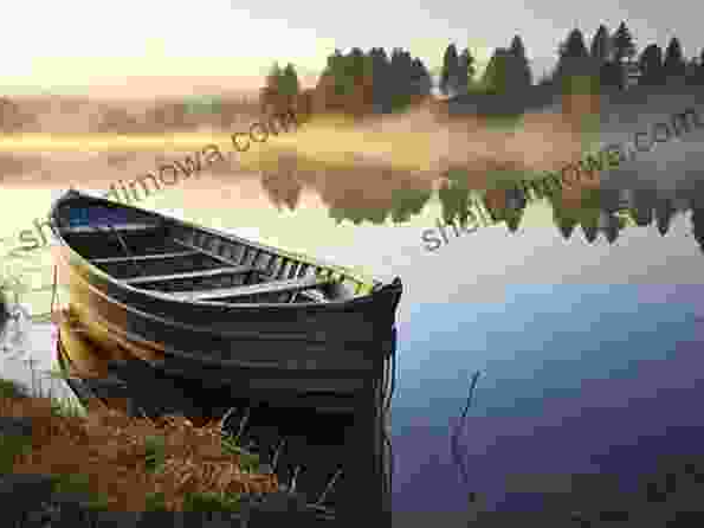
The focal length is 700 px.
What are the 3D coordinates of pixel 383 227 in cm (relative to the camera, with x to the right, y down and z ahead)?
(153, -173, 3350)

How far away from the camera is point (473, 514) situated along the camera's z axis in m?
8.08

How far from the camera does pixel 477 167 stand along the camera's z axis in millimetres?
67470

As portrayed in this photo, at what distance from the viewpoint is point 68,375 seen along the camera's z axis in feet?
38.2

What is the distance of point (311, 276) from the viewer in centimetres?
1142

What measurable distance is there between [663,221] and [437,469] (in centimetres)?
2784

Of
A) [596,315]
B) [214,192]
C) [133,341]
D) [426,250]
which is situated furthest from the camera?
[214,192]

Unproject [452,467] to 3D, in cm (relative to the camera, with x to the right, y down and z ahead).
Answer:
(133, 268, 924)

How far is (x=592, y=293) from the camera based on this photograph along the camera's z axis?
62.6ft

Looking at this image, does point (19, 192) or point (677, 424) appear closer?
point (677, 424)

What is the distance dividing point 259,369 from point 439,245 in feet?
62.1

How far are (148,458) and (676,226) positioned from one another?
2975 cm

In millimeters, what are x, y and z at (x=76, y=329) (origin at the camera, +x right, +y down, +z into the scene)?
(-5537, 1319, 14053)

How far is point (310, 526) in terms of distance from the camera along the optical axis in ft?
22.9

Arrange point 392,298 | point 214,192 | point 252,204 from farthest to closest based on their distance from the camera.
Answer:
point 214,192 > point 252,204 > point 392,298

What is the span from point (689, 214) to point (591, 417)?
93.0 ft

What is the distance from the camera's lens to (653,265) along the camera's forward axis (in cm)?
2241

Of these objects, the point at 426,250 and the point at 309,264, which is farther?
the point at 426,250

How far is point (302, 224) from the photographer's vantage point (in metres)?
35.4

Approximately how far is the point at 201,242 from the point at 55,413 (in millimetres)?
7226

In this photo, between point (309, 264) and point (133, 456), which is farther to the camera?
point (309, 264)

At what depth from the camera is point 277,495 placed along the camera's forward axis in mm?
7080

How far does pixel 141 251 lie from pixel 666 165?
2409 inches
